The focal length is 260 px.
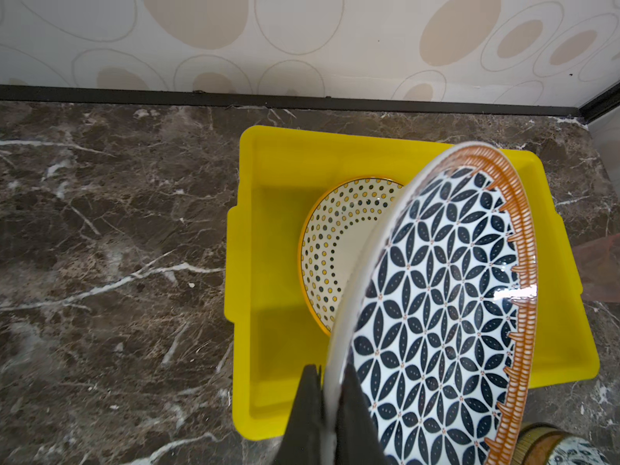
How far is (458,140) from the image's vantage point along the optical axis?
42.3 cm

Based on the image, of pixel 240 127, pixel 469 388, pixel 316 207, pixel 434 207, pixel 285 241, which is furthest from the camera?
pixel 240 127

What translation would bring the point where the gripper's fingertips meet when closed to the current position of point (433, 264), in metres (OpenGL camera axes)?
(0.071, 0.032, -0.063)

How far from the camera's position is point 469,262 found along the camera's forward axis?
0.179m

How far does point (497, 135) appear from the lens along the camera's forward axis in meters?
0.442

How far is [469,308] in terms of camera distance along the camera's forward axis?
0.607 feet

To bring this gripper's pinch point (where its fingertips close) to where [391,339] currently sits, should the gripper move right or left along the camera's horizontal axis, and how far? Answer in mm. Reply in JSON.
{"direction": "right", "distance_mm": 38}

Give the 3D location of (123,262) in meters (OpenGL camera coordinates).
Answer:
(-0.199, -0.030, -0.297)

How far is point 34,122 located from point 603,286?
706mm

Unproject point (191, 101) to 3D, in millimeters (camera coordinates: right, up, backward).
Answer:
(-159, 166, -366)

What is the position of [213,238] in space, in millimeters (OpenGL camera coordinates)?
(-113, -6, -318)

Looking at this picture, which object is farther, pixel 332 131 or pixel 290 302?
pixel 332 131

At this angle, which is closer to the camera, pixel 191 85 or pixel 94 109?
pixel 94 109

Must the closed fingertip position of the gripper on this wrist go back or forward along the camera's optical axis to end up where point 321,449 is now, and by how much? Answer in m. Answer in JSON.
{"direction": "back", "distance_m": 0.026}

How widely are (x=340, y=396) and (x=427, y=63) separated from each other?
0.466 m

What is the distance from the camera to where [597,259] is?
30.7 cm

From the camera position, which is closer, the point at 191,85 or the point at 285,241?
the point at 285,241

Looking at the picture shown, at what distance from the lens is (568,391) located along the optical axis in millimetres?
341

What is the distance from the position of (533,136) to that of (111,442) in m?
0.722

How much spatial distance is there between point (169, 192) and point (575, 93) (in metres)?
0.757

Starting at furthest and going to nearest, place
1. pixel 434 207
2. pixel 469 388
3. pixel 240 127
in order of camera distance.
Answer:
pixel 240 127
pixel 469 388
pixel 434 207

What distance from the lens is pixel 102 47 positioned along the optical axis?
1.047 feet

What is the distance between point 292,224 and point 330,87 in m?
0.225

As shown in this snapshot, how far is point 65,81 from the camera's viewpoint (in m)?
0.351

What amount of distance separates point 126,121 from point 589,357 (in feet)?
1.898

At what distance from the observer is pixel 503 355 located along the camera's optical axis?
0.612ft

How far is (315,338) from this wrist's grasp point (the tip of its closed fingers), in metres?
0.216
